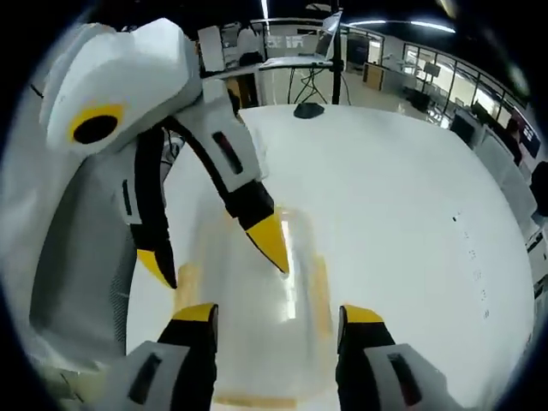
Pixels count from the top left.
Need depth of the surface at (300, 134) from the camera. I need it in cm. 38.5 centimeters.
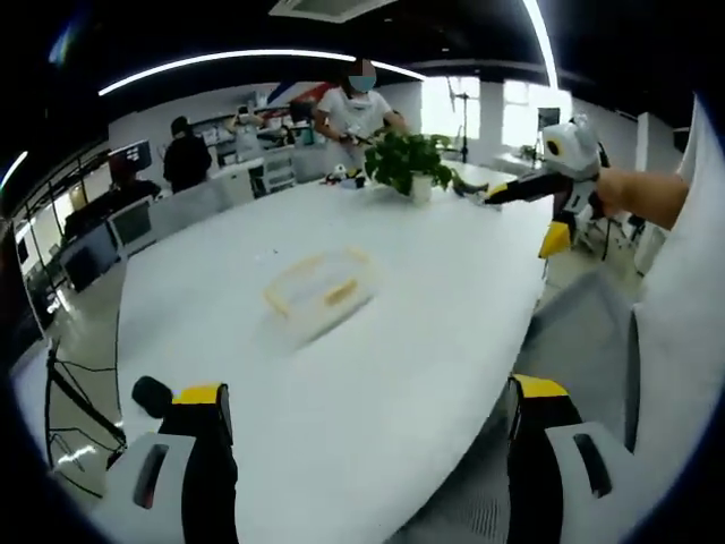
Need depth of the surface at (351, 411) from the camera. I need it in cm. 27.2 centimeters.
